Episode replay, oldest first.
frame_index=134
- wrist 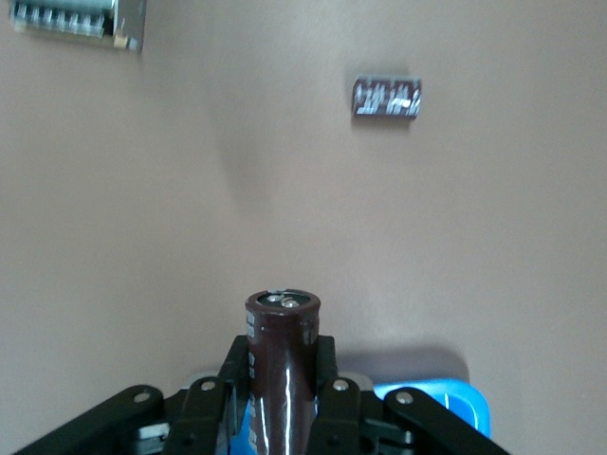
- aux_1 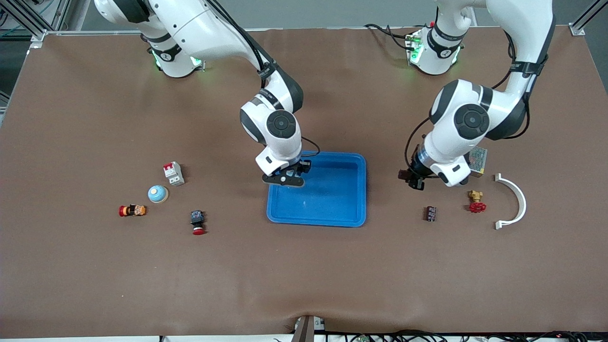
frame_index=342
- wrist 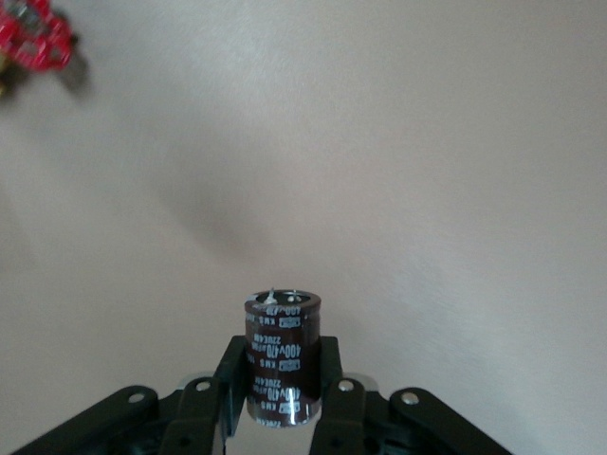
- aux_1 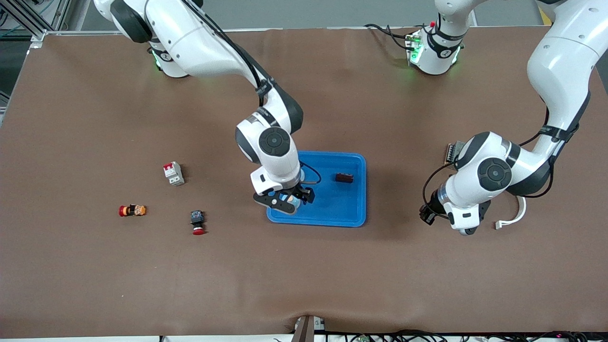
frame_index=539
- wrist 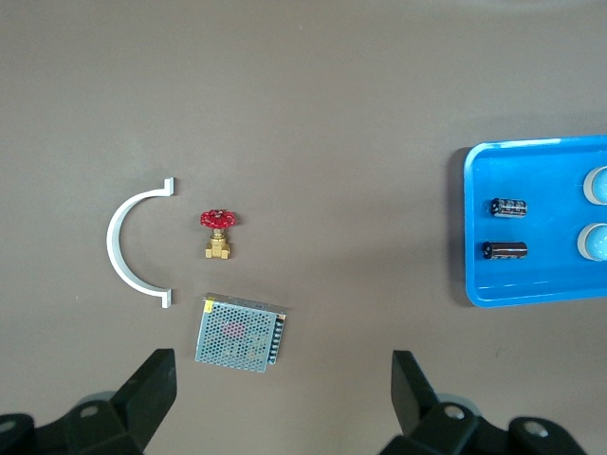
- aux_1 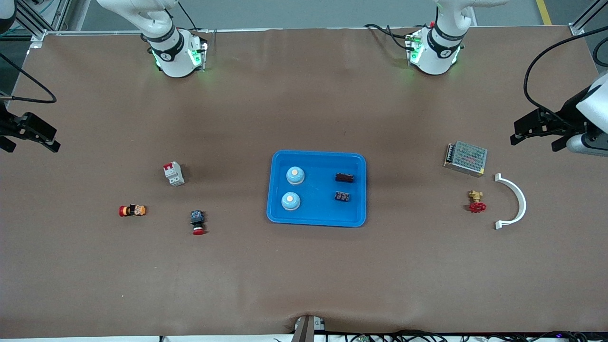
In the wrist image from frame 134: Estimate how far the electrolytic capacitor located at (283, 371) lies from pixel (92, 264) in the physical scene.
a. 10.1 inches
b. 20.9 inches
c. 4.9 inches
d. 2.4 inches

a.

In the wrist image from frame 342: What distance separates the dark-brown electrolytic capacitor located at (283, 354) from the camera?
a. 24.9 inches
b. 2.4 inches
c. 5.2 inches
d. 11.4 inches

c.

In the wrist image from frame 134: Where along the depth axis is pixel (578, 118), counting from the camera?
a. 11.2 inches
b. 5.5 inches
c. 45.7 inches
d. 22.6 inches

a.

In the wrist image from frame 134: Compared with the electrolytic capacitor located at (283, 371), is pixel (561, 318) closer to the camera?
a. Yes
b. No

b.

